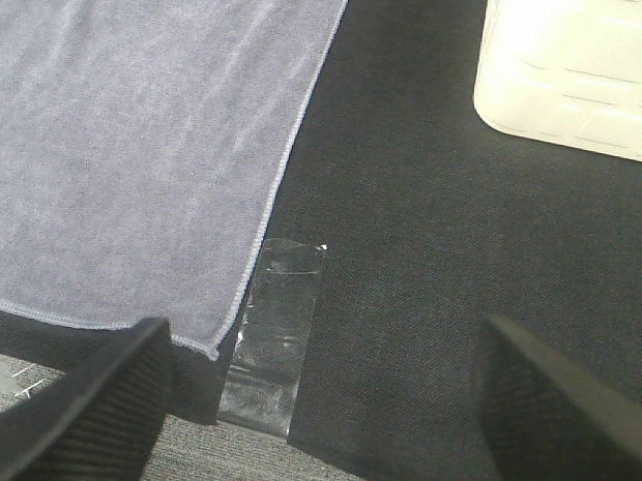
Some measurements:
Q1. Report the depth value at the spot at pixel (x=401, y=178). [cm] A rough figure will do.
A1. 39

Q2. How far does the spot at pixel (x=196, y=359) lie from the point of view of this shot? [cm] A rough figure will do.
A2. 33

Q3. Distance from camera to the spot at pixel (x=361, y=458): does it exceed 20 centimeters?
A3. Yes.

